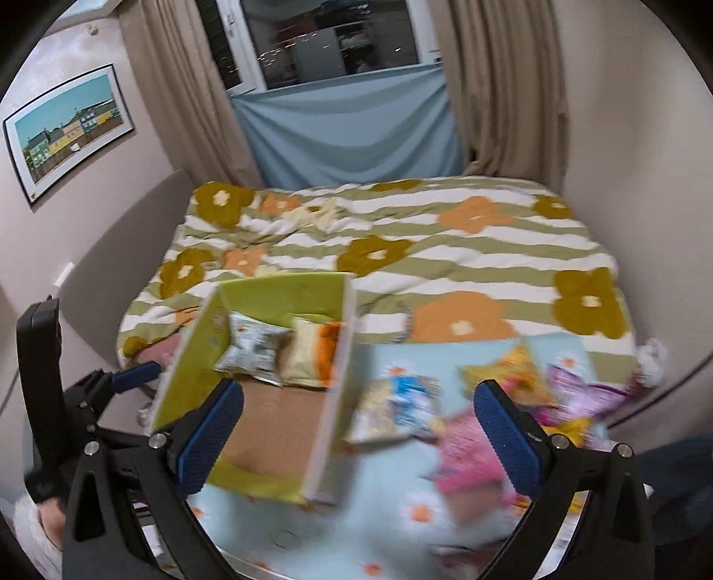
**Question:** Is the floral cloth seen at (x=401, y=527) or point (x=425, y=364) the nearer one?
**Answer:** the floral cloth seen at (x=401, y=527)

**Question:** In three-dimensional space, how far apart are point (x=243, y=229) and the floral cloth seen at (x=401, y=527)? A rough figure will do.
**Answer:** 115 cm

**Question:** Say the depth of point (x=243, y=229). A rough figure will do.
**Answer:** 107 cm

**Question:** Give me the difference in range between point (x=454, y=250) and point (x=189, y=379), the first being farther. A rough figure will do.
**Answer:** 44 cm

**Question:** What is the distance between the camera and point (x=224, y=374)? A rough figure will do.
**Answer:** 43 cm

